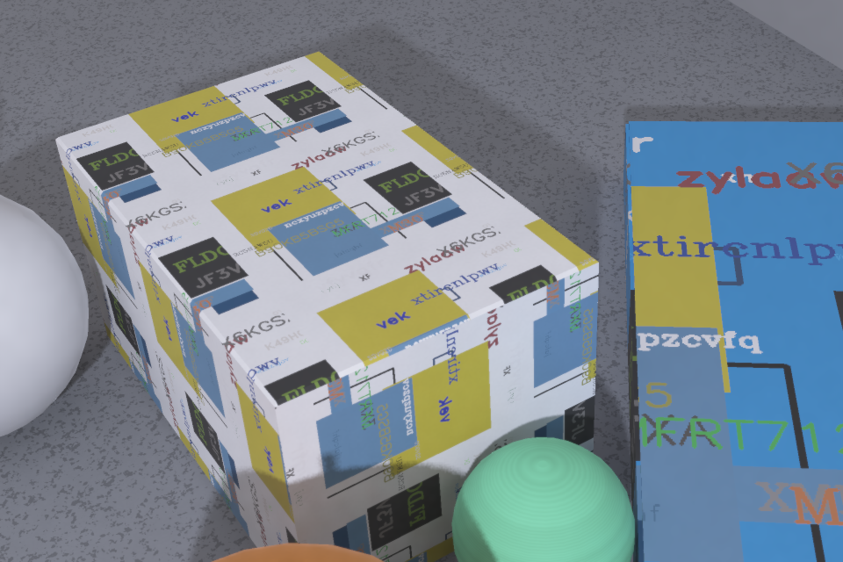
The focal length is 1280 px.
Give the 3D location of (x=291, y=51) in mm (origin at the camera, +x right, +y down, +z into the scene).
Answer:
(-52, -93, 517)

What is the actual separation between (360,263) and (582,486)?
6.8cm

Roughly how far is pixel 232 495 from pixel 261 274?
0.200 feet

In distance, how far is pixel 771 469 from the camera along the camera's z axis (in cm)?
28.7

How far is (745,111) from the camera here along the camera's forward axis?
0.458 m

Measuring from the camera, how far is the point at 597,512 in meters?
0.264

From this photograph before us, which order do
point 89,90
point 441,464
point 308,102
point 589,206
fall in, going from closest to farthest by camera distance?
1. point 441,464
2. point 308,102
3. point 589,206
4. point 89,90

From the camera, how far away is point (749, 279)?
0.343 meters

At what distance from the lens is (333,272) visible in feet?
0.919

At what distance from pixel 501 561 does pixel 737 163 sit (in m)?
0.175

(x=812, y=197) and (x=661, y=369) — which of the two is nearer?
(x=661, y=369)

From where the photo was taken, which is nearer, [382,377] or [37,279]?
[382,377]

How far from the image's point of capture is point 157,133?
333mm

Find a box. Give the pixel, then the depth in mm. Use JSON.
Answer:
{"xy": [330, 304], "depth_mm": 271}

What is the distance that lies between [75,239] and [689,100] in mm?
222

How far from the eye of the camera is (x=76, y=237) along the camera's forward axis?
16.49 inches

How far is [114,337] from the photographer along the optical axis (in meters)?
0.367

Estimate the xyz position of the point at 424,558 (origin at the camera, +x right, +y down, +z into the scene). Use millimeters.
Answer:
(1, 64, 297)
